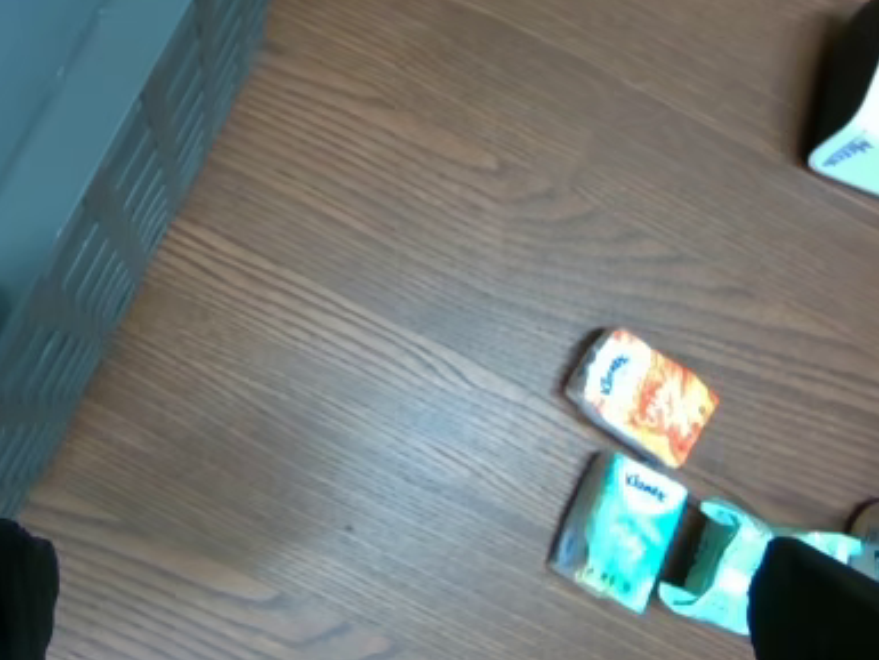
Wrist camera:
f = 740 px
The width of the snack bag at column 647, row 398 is 5cm.
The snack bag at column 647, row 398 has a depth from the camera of 42cm.
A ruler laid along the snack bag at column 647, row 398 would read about 8cm.
